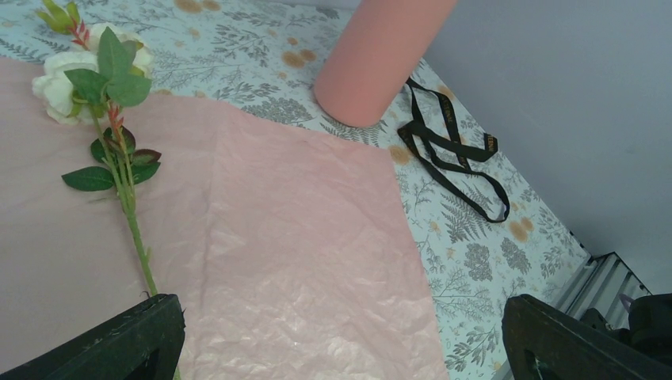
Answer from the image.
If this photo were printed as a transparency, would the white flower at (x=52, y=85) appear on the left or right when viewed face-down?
right
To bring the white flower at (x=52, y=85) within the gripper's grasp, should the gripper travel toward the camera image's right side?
no
